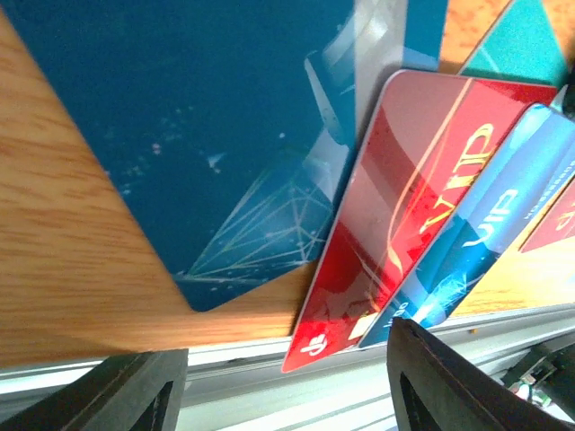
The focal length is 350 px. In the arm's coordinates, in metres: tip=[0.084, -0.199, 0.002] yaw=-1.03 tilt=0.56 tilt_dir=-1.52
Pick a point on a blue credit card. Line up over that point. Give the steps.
Blue credit card: pixel (532, 165)
Going straight down, the gripper lands at: (287, 337)
Gap right in the image ≈ 0.074 m
Gap up in the image ≈ 0.035 m
Image right, in the arm's axes = (cos(yaw), sin(yaw)) = (cos(-1.03), sin(-1.03)) = (0.515, -0.857)
Image up, in the arm's axes = (-sin(yaw), cos(yaw)) = (0.857, 0.515)
Move = gap right * image right + gap up * image up = 0.074 * (0.515, -0.857) + 0.035 * (0.857, 0.515) = (0.068, -0.045) m
Target = tip + move = (0.084, -0.199) + (0.068, -0.045) = (0.152, -0.244) m
Distance to move = sqrt(0.068^2 + (-0.045)^2) = 0.082 m
Lined up before the move (within 0.02 m)? 0.082 >= 0.02, so no
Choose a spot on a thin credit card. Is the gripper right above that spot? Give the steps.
Thin credit card: pixel (436, 130)
Going straight down, the gripper lands at: (287, 337)
Gap right in the image ≈ 0.031 m
Gap up in the image ≈ 0.055 m
Image right, in the arm's axes = (cos(yaw), sin(yaw)) = (cos(-1.03), sin(-1.03)) = (0.515, -0.857)
Image up, in the arm's axes = (-sin(yaw), cos(yaw)) = (0.857, 0.515)
Move = gap right * image right + gap up * image up = 0.031 * (0.515, -0.857) + 0.055 * (0.857, 0.515) = (0.063, 0.002) m
Target = tip + move = (0.084, -0.199) + (0.063, 0.002) = (0.147, -0.197) m
Distance to move = sqrt(0.063^2 + 0.002^2) = 0.063 m
Lined up (within 0.02 m)? 0.063 >= 0.02, so no
